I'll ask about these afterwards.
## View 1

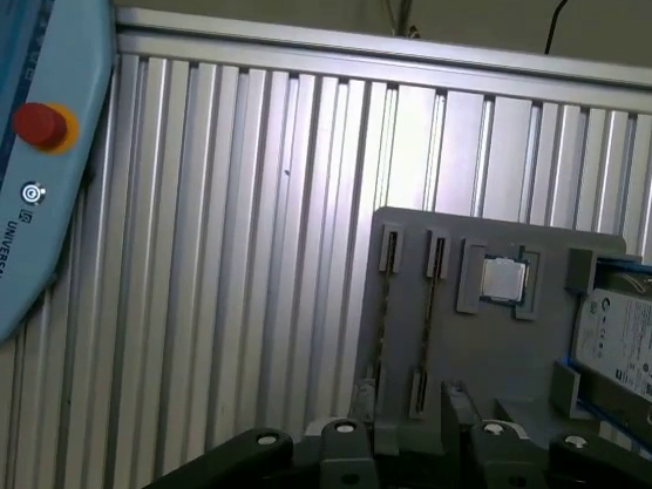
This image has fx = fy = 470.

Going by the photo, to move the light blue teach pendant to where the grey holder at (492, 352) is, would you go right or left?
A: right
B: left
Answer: A
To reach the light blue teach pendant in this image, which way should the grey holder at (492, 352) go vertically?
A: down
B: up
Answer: B
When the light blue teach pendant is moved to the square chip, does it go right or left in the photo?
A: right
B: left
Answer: A
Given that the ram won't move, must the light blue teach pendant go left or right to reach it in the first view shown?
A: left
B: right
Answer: B
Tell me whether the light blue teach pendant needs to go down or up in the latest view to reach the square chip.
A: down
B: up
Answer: A
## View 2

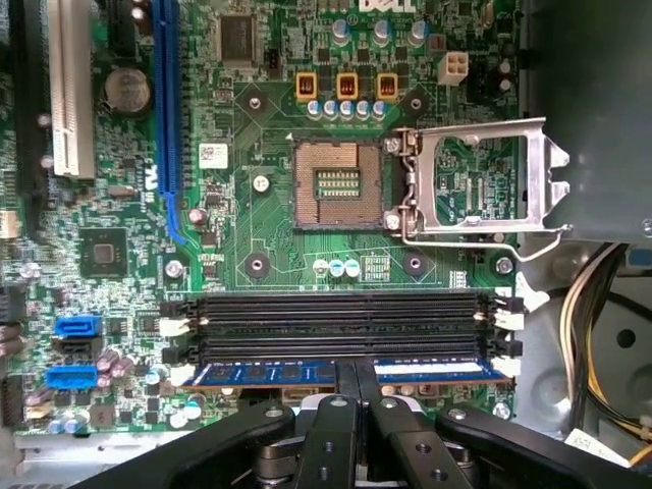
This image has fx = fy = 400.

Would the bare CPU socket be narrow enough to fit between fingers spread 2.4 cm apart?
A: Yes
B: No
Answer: B
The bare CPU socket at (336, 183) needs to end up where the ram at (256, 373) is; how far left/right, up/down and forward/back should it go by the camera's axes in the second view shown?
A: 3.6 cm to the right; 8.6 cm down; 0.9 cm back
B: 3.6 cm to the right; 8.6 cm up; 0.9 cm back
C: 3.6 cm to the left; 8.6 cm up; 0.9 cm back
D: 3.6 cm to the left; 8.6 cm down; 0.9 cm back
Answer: D
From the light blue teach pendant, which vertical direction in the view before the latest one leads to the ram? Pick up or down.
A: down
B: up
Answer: A
